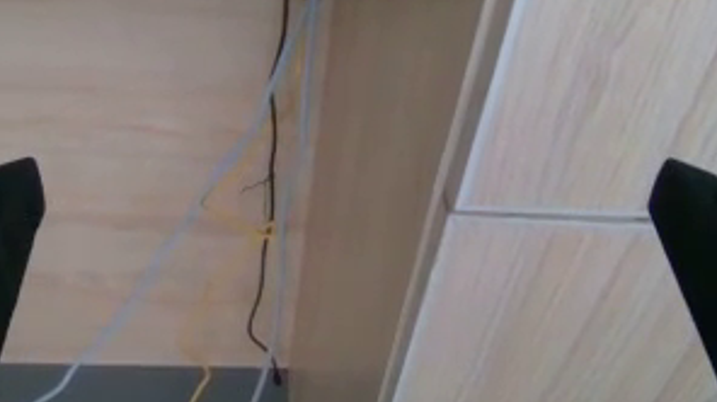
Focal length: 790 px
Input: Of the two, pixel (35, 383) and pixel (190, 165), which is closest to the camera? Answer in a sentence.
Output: For pixel (35, 383) versus pixel (190, 165), closer to the camera is pixel (190, 165).
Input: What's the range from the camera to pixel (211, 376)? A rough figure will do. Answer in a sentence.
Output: Pixel (211, 376) appears at a camera distance of 46 inches.
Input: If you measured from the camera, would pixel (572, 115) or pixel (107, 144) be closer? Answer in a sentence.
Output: When pixel (572, 115) and pixel (107, 144) are compared by distance to the camera, the closer is pixel (572, 115).
